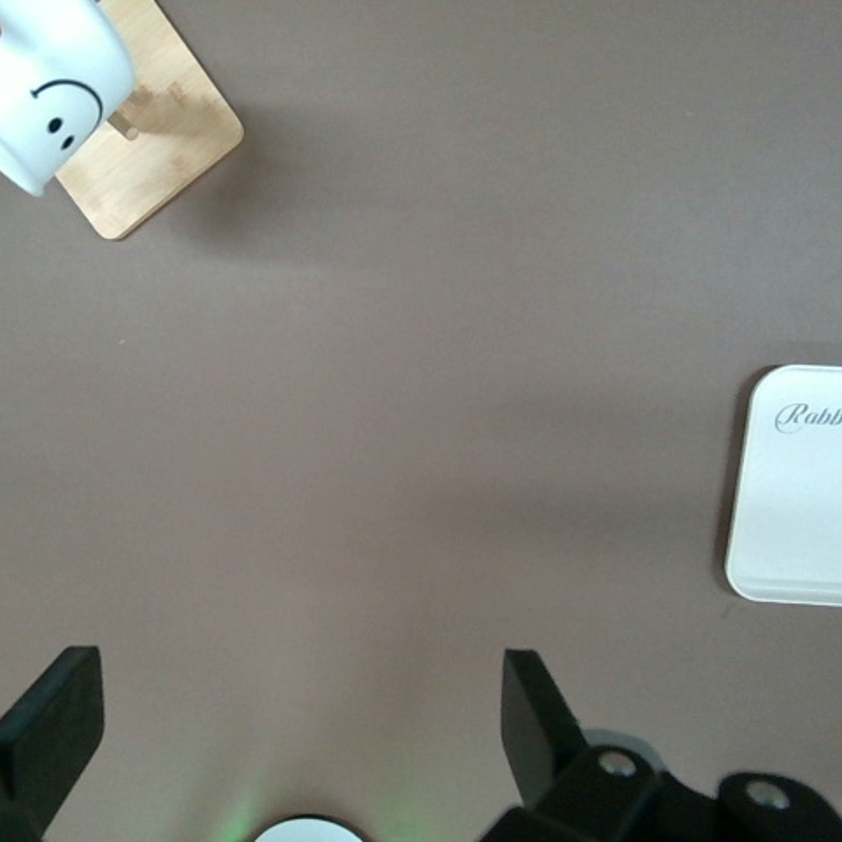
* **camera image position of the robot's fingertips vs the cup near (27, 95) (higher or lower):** lower
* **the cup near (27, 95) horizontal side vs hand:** left
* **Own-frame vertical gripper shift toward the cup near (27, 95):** up
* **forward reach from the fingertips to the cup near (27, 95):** 18 cm
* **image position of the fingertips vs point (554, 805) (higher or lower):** higher
